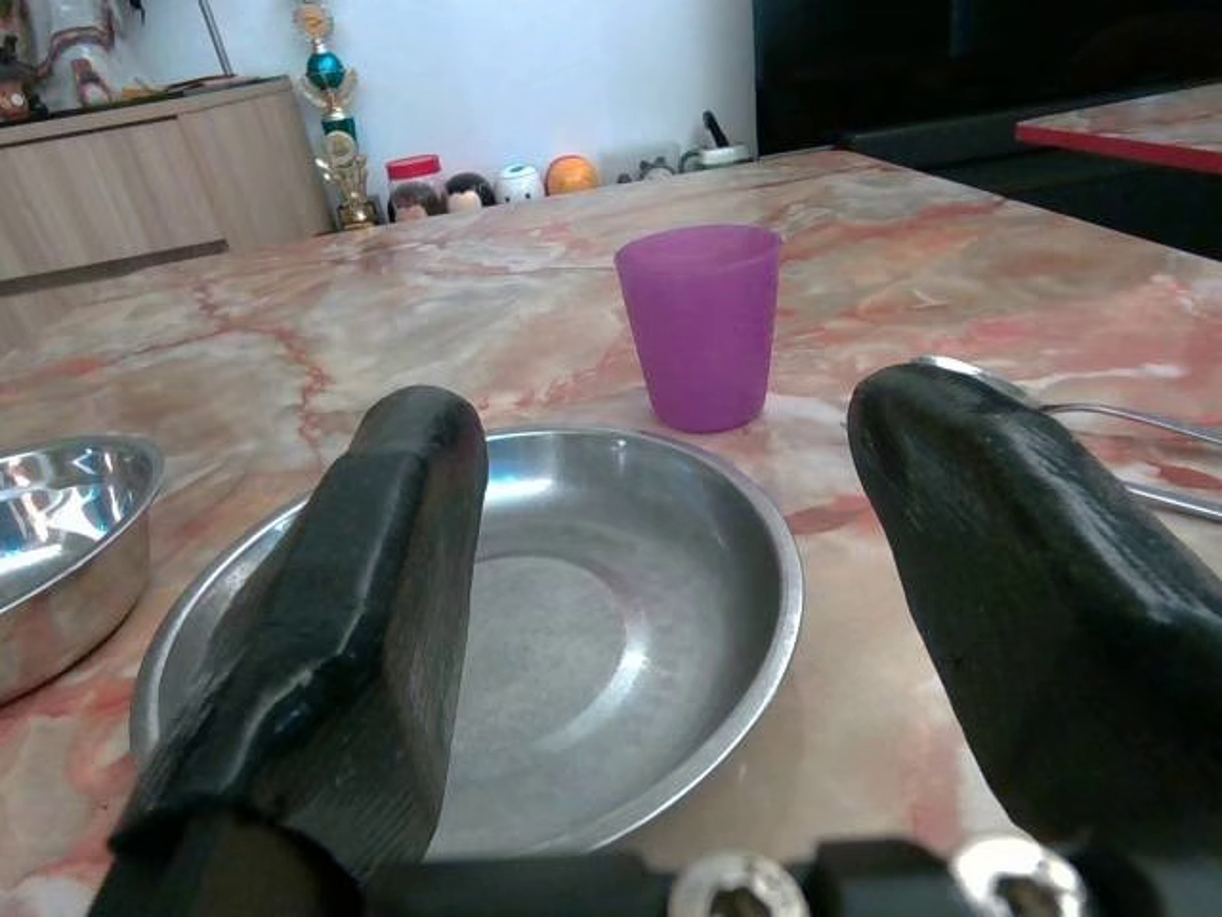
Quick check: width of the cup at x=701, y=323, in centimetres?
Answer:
Around 6.1 cm
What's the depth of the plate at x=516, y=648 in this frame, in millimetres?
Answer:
Around 239 mm
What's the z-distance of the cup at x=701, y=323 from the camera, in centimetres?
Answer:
Around 30.8 cm
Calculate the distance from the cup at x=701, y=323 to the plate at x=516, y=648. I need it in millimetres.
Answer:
Around 147 mm
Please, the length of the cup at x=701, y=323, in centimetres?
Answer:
Around 9.5 cm
